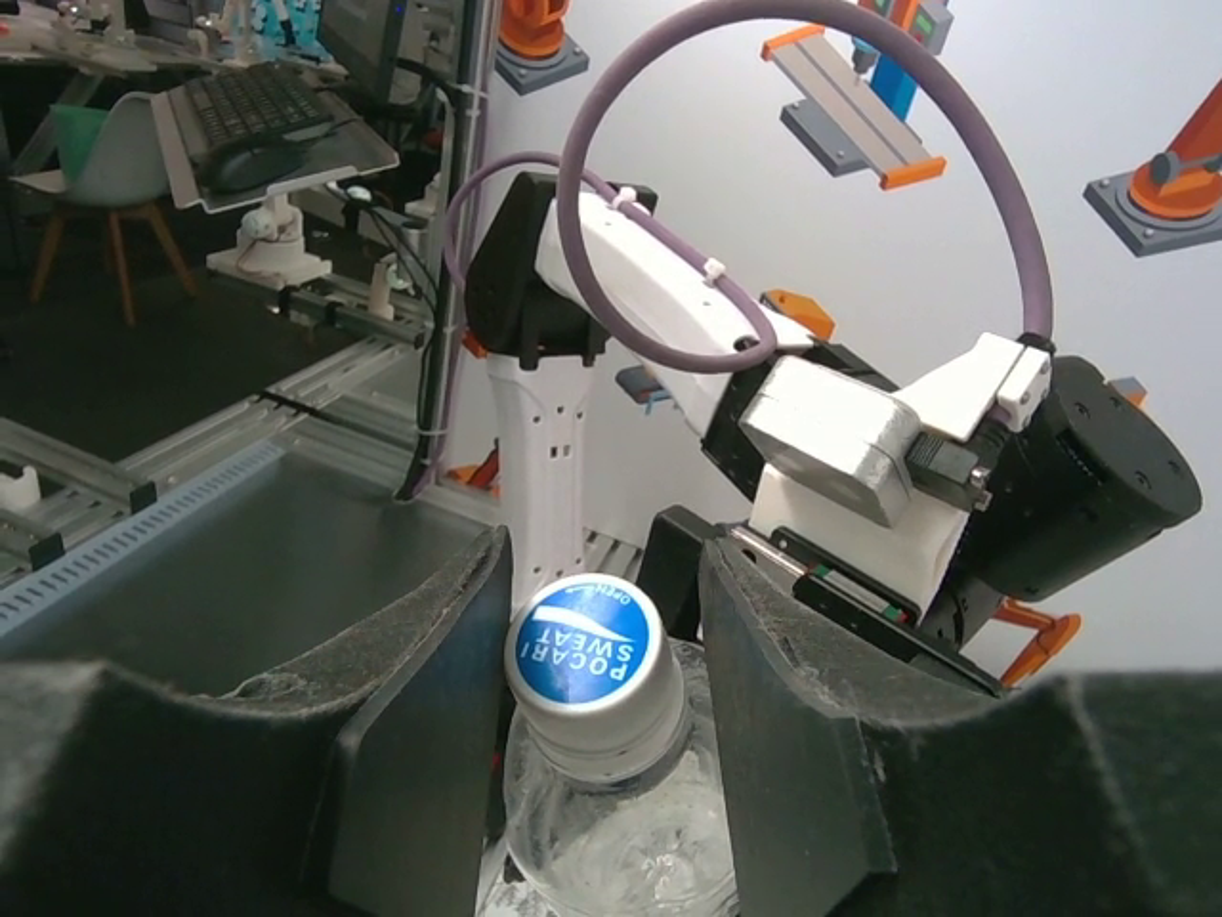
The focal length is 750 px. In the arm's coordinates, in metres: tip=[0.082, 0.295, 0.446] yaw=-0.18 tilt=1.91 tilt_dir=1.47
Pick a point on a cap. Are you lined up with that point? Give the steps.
Cap: pixel (585, 656)
Spot straight below the gripper: below the picture
Offset right in the picture ≈ -0.002 m
Offset up in the picture ≈ -0.026 m, ignoring height (the point only appears above the landing spot because of the viewpoint)
Picture right, in the arm's axes = (cos(yaw), sin(yaw)) = (cos(-0.18), sin(-0.18)) = (0.984, -0.179)
Picture up, in the arm's axes = (-sin(yaw), cos(yaw)) = (0.179, 0.984)
Move = offset right * picture right + offset up * picture up = -0.002 * (0.984, -0.179) + (-0.026) * (0.179, 0.984) = (-0.007, -0.025) m
New position = tip + move = (0.082, 0.295) + (-0.007, -0.025) = (0.075, 0.270) m
Length of the move = sqrt((-0.007)^2 + (-0.025)^2) = 0.026 m
Lined up (within 0.02 m)? 0.026 >= 0.02, so no
